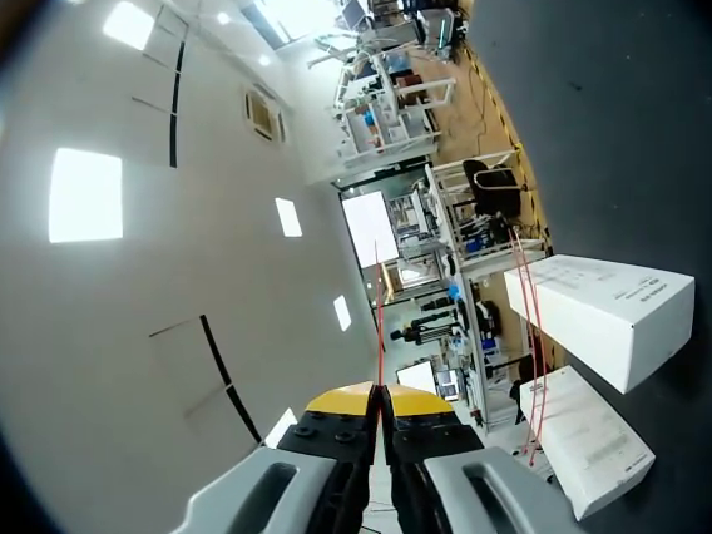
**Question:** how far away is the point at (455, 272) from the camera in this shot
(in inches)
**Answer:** 70.0 in.

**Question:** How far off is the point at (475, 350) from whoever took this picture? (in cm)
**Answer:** Close to 178.1 cm.

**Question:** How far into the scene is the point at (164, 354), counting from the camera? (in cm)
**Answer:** Roughly 133.3 cm from the viewpoint.

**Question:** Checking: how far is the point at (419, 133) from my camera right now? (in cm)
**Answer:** Close to 398.9 cm.

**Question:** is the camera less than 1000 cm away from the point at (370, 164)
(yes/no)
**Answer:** Yes.

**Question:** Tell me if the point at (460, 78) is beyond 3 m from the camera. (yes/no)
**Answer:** No.

